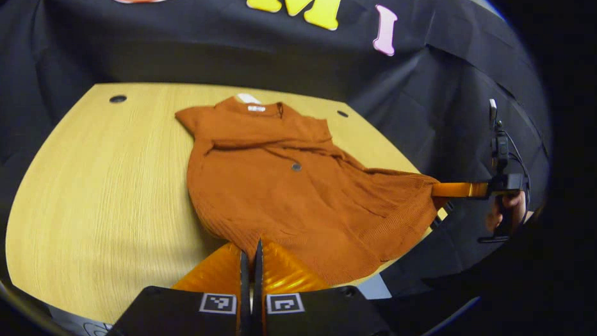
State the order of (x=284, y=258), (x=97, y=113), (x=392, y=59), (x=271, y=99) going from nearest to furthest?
(x=284, y=258)
(x=97, y=113)
(x=271, y=99)
(x=392, y=59)

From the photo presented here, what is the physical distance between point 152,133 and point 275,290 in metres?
0.43

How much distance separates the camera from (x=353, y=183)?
45.7 centimetres

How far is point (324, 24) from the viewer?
578 mm

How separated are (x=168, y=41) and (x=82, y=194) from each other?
1.786 feet

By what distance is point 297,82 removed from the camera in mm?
753

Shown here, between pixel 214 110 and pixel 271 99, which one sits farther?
pixel 271 99

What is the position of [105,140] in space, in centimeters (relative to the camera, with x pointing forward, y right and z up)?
(27.2, -38.3, 5.9)

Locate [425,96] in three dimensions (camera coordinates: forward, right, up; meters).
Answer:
(0.932, 0.747, 0.424)

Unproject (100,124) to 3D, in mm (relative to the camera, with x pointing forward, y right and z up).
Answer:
(291, -443, 109)

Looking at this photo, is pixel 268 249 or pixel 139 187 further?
pixel 139 187

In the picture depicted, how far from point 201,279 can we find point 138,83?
29.33 inches

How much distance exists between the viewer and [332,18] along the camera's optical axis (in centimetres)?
56.8

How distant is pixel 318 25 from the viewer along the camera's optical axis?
22.64 inches

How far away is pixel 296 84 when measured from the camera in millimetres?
759

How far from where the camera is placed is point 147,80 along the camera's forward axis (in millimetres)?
488

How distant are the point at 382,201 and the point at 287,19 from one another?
674mm

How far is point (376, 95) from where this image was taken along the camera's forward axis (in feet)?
3.23

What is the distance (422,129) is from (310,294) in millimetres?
1139

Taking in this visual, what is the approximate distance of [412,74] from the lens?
0.96 m

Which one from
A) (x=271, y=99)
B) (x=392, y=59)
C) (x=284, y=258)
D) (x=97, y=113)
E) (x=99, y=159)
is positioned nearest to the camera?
(x=284, y=258)

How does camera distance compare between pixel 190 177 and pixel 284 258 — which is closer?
pixel 284 258

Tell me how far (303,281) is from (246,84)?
0.74 m
